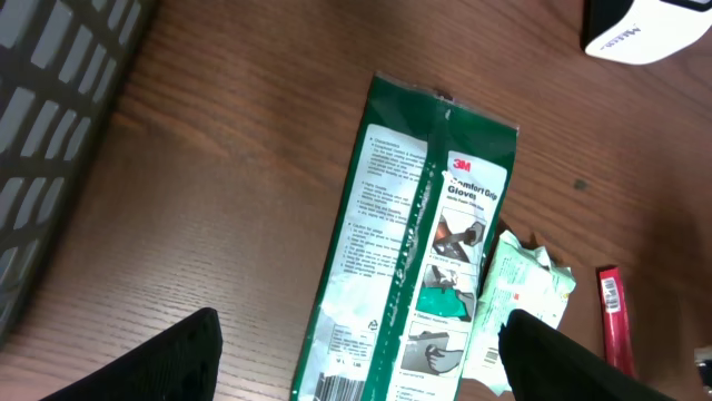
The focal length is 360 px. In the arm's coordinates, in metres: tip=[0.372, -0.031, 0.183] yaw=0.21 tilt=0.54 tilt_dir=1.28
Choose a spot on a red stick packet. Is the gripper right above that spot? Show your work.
Red stick packet: at (616, 333)
Where the gripper would land: (288, 247)
Error right in the picture ~ 0.322 m
Error up in the picture ~ -0.090 m
Picture right, in the arm's axes = (cos(yaw), sin(yaw)) = (cos(0.21), sin(0.21)) = (0.978, 0.208)
Picture up, in the arm's axes = (-sin(yaw), cos(yaw)) = (-0.208, 0.978)
Move = error right * picture right + error up * picture up = 0.322 * (0.978, 0.208) + (-0.090) * (-0.208, 0.978) = (0.334, -0.021) m
New position = tip + move = (0.372, -0.031) + (0.334, -0.021) = (0.706, -0.052) m
Distance to move = sqrt(0.334**2 + (-0.021)**2) = 0.335 m
Lined up (within 0.02 m)? 0.335 >= 0.02, so no
